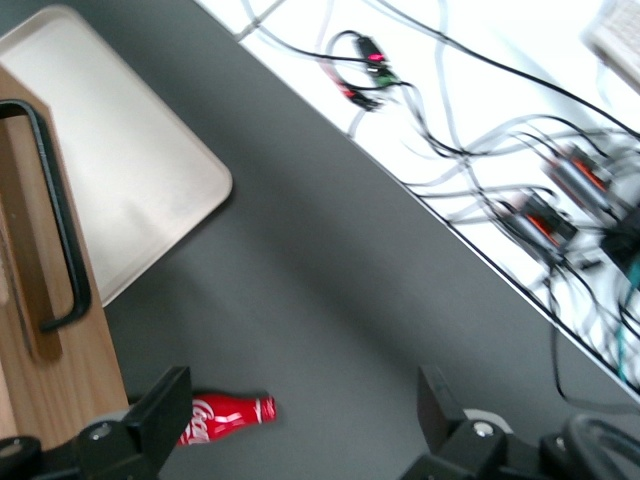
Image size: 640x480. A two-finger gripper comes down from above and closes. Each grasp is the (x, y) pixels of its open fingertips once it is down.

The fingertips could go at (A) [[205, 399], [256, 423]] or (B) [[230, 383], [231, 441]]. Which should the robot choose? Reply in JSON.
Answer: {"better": "B", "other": "finger_hits_object"}

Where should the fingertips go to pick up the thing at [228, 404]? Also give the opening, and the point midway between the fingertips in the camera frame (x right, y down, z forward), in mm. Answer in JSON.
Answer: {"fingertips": [[229, 437], [231, 388]], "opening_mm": 62, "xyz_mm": [-124, 227, 505]}

